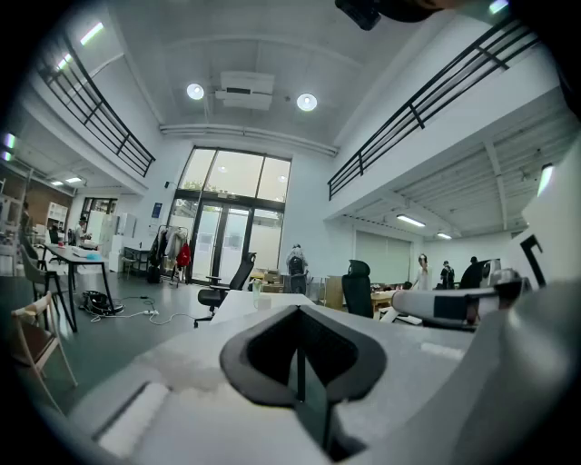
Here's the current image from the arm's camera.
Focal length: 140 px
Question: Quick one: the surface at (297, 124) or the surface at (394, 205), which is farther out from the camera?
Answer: The surface at (297, 124).

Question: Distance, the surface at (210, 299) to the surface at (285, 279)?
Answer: 188 centimetres.

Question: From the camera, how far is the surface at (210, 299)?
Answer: 136 centimetres.

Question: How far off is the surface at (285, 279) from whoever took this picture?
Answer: 304 centimetres.

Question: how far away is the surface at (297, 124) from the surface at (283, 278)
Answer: 461 centimetres.

